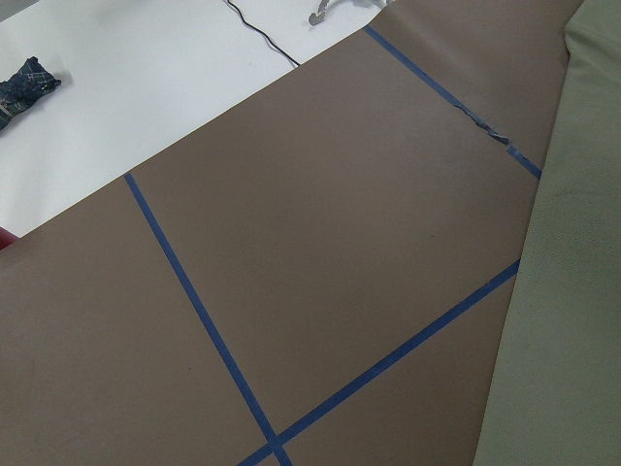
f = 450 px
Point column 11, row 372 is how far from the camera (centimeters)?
Close to 51.2 centimeters.
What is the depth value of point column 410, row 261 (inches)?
Depth: 19.4 inches.
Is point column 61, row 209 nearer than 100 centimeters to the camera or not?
yep
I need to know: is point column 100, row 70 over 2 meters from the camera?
nope
